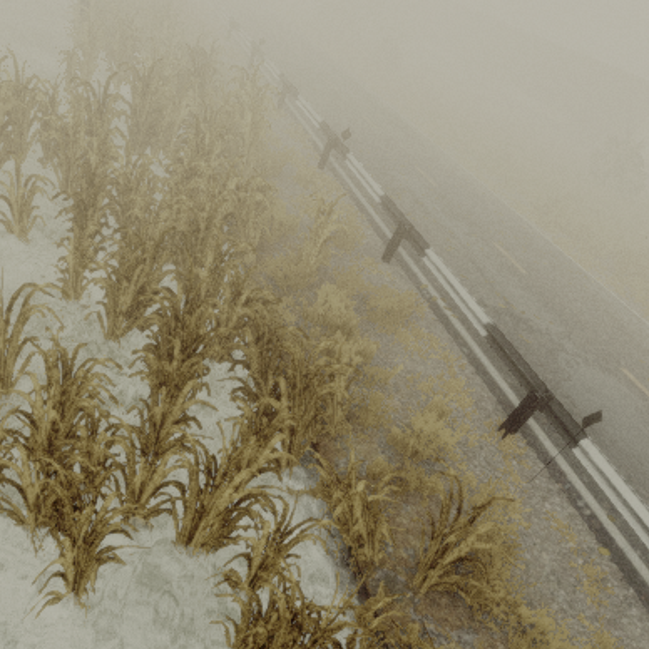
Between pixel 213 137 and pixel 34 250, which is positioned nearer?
pixel 34 250

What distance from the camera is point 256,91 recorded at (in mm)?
14602

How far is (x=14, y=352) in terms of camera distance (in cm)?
520

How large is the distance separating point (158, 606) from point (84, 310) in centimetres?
447

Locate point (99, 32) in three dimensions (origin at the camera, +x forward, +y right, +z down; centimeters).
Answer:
(1388, -581, -740)

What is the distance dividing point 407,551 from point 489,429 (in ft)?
10.1

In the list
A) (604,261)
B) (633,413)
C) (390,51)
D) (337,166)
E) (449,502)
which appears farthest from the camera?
(390,51)

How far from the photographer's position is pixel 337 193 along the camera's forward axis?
47.2 feet

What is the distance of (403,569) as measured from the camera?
554 cm

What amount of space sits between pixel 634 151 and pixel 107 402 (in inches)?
1274

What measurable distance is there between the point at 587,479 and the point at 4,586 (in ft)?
24.5

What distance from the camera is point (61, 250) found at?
8427mm

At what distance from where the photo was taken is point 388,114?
2548 cm

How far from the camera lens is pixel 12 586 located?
424cm

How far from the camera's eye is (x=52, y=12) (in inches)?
791

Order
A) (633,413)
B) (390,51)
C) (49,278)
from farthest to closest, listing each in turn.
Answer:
(390,51) > (633,413) > (49,278)

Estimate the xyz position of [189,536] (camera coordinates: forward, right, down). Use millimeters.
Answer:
(4821, -1287, 2019)

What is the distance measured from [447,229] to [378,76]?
928 inches

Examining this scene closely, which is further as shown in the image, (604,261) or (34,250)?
(604,261)

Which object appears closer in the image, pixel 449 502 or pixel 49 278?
pixel 449 502

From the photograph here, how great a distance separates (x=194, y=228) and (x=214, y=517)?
5.22m

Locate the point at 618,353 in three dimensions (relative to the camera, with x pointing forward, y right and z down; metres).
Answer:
(12.03, 6.13, 0.69)
